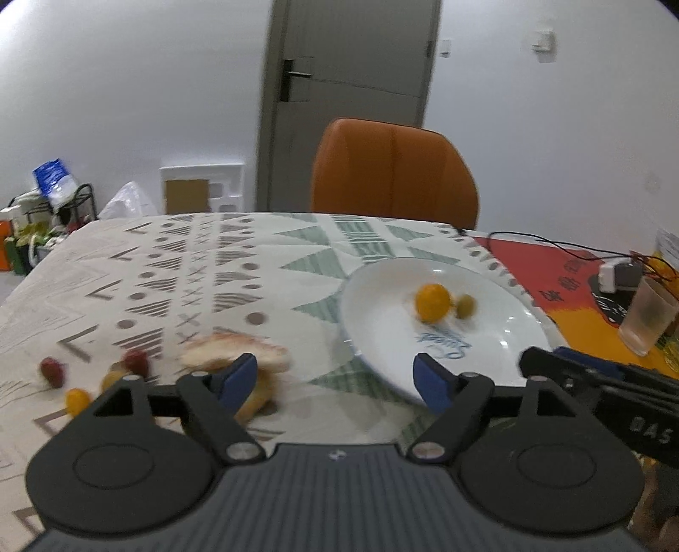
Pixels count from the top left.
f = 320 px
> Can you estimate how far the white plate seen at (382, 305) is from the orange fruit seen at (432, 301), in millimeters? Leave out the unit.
49
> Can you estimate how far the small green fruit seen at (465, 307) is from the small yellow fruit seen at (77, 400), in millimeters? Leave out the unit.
357
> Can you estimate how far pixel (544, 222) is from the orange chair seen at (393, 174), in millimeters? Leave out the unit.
560
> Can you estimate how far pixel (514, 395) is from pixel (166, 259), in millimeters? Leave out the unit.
388
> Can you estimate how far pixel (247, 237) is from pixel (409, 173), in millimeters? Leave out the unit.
542
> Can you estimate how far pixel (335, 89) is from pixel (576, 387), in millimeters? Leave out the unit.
1677
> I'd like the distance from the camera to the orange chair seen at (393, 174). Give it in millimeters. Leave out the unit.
789
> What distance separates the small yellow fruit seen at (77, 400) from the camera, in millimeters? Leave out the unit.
157
